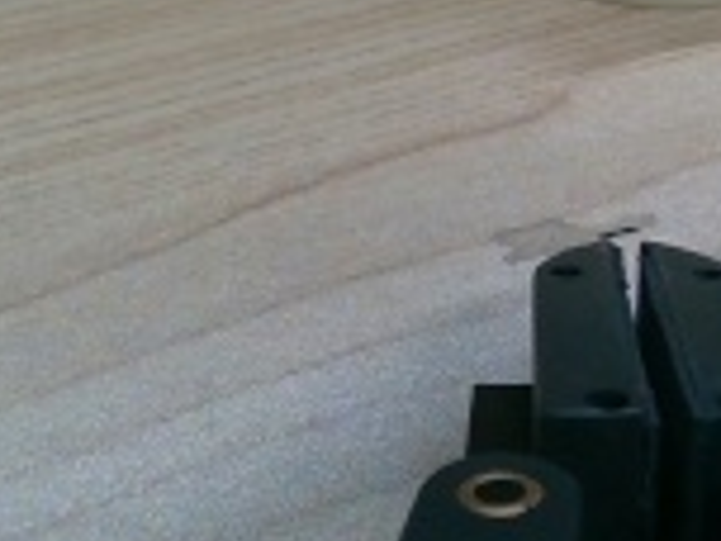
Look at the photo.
The 3D distance between the point at (220, 514) and the point at (239, 83) comes to 56mm.
From the camera's viewpoint, the farther of the point at (358, 415) and the point at (239, 83) is the point at (239, 83).
The camera is separated from the point at (220, 514) by 106mm.
Ranking the point at (500, 529) and the point at (30, 272) by depth, the farther comes out as the point at (30, 272).
The point at (452, 325) is at a depth of 116mm.
From where the picture was taken, the point at (21, 438) is about 110mm away.
